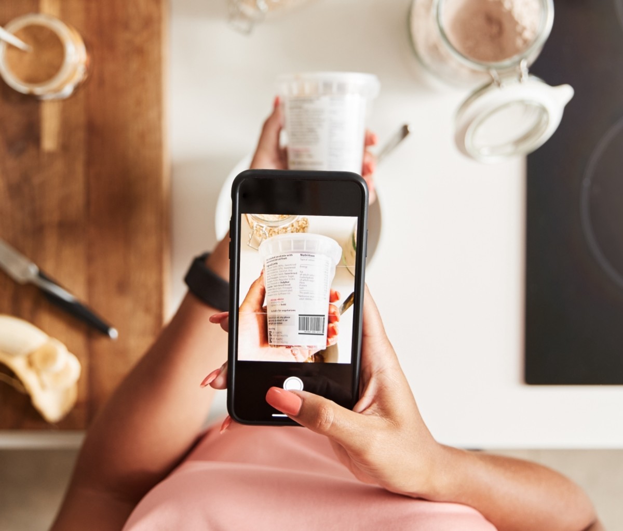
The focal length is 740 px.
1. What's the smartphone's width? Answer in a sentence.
The smartphone measures 8 cm across.
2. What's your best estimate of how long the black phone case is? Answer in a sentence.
The real-world length of the black phone case comes to approximately 16 cm.
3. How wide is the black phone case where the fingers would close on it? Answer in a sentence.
For the black phone case, the width is 8 cm.
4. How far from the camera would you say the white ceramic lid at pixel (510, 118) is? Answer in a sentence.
Along the camera's viewing axis, the white ceramic lid at pixel (510, 118) is 68 cm out.
